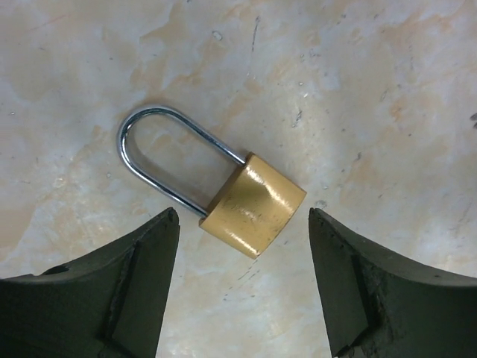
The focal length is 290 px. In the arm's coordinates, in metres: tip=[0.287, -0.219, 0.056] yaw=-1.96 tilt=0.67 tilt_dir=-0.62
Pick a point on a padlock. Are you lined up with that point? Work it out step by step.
Padlock: at (256, 203)
Where the gripper would land if lowered straight down: (236, 201)
Error right in the image ≈ 0.012 m
Error up in the image ≈ -0.001 m
Image right, in the arm's axes = (cos(yaw), sin(yaw)) = (cos(-1.96), sin(-1.96)) = (-0.379, -0.925)
Image up, in the arm's axes = (-sin(yaw), cos(yaw)) = (0.925, -0.379)
Move = error right · image right + error up · image up = 0.012 · (-0.379, -0.925) + (-0.001) · (0.925, -0.379) = (-0.005, -0.011) m
Goal = tip + move = (0.287, -0.219) + (-0.005, -0.011) = (0.282, -0.230) m
Length of the move = √((-0.005)² + (-0.011)²) = 0.012 m
Lined up (within 0.02 m)? 0.012 < 0.02, so yes
